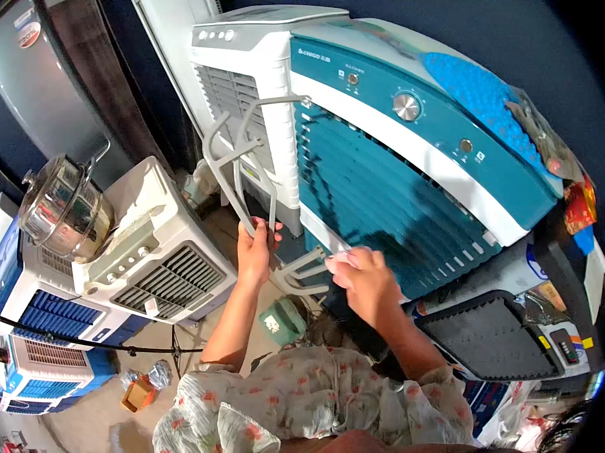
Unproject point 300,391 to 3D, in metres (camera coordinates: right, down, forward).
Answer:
(0.003, 0.205, 0.236)

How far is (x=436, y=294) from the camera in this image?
61.4 centimetres

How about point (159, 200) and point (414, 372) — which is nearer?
point (414, 372)

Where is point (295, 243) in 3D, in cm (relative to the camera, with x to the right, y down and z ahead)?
(-4.5, 10.7, 146.2)

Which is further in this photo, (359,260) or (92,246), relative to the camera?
(92,246)

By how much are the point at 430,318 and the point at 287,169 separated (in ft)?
2.54

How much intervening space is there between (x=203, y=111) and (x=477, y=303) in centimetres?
134.6

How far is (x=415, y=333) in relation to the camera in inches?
11.97

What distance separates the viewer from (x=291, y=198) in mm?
1037

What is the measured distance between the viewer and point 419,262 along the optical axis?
0.58m

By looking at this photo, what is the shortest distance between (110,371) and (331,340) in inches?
65.49

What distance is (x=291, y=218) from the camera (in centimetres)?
132.2

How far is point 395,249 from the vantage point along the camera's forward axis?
0.64 meters

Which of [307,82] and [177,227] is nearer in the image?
[307,82]

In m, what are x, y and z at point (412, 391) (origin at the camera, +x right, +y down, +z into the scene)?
(0.141, 0.195, 0.206)

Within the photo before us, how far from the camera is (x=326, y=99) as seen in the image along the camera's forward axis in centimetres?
43.7

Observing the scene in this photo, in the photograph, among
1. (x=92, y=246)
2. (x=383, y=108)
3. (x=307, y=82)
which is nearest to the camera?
(x=383, y=108)

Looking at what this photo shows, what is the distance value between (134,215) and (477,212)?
84.6cm

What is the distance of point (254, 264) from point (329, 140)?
1.181 ft

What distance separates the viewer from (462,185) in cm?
31.7

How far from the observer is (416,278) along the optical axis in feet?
2.09

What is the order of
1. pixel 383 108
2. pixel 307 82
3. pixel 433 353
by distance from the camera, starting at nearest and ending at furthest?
pixel 433 353, pixel 383 108, pixel 307 82

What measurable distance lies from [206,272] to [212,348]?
2.000 ft
